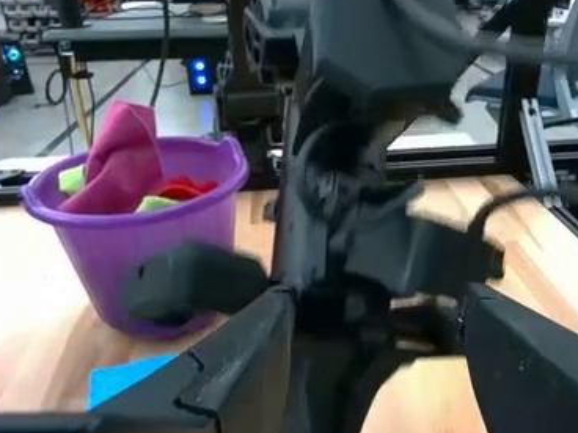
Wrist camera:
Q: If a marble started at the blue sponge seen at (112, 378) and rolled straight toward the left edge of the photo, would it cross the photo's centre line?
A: no
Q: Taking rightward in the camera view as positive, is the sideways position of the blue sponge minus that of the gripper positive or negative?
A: negative
